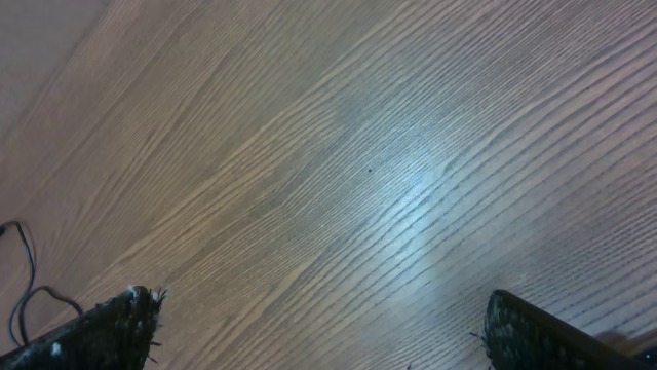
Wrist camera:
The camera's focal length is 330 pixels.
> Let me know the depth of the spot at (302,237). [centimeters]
37.2 centimeters
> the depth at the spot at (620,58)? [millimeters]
272 millimeters
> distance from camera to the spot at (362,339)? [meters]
0.337 meters
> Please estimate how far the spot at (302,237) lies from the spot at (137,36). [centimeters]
41.6 centimeters
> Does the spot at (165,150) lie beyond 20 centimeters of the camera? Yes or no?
yes
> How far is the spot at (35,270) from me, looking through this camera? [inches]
22.3 inches
